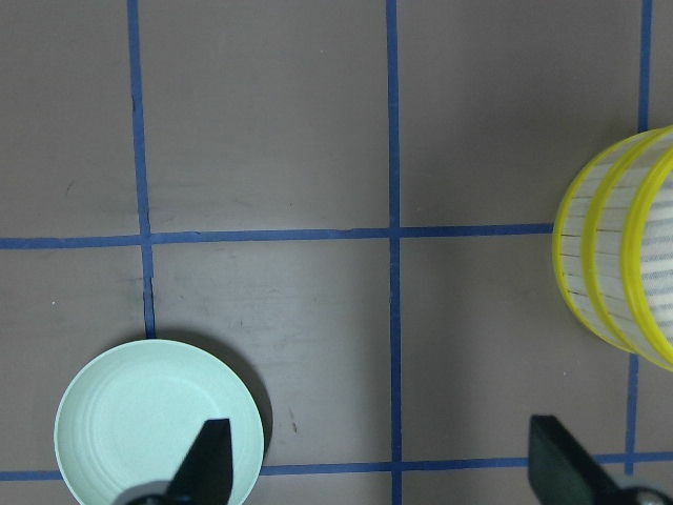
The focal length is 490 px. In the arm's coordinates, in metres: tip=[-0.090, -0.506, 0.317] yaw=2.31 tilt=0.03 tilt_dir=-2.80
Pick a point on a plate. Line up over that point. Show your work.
Plate: at (131, 415)
Where the gripper would land: (349, 285)
Offset right in the picture ≈ -0.216 m
Offset up in the picture ≈ -0.126 m
Picture right, in the arm's axes = (cos(yaw), sin(yaw)) = (cos(2.31), sin(2.31)) = (-0.674, 0.739)
Picture up, in the arm's axes = (-sin(yaw), cos(yaw)) = (-0.739, -0.674)
Move = offset right × picture right + offset up × picture up = -0.216 × (-0.674, 0.739) + (-0.126) × (-0.739, -0.674) = (0.239, -0.075) m
Target = tip + move = (-0.090, -0.506) + (0.239, -0.075) = (0.149, -0.581) m
Distance to move = √(0.239² + (-0.075)²) = 0.250 m
Already lined up (within 0.02 m)? 0.250 ≥ 0.02, so no
